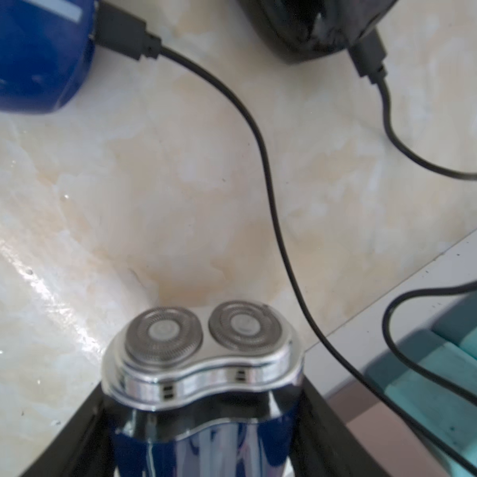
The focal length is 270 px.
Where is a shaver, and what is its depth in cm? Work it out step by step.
Location: (203, 370)
Opposite edges: (101, 388), (301, 388)
Apparent size = 301 − 101 = 200 px
Real size ≈ 4.8 cm
Distance = focal length × real size / apparent size = 270 × 4.8 / 200 = 6.5 cm
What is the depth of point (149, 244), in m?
0.11
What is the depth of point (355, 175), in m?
0.13
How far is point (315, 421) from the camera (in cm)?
6.3
